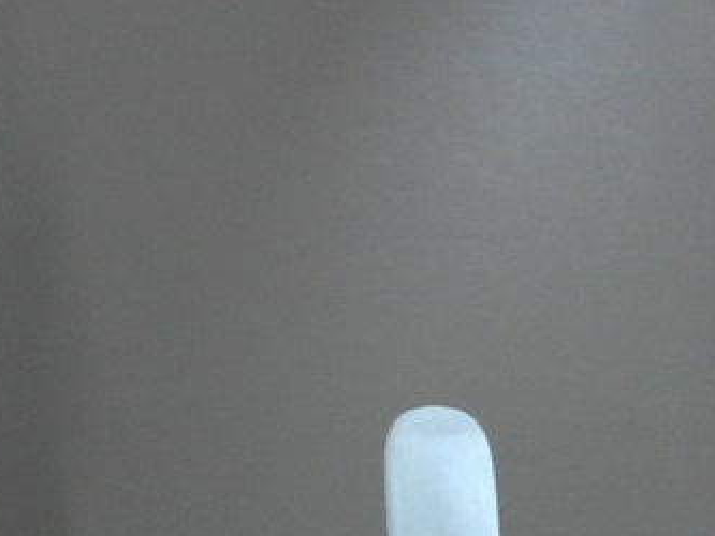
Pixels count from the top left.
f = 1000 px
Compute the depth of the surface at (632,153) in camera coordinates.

~34.3 cm

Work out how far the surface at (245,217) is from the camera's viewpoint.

~30.5 cm

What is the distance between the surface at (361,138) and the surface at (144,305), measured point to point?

~8.8 cm

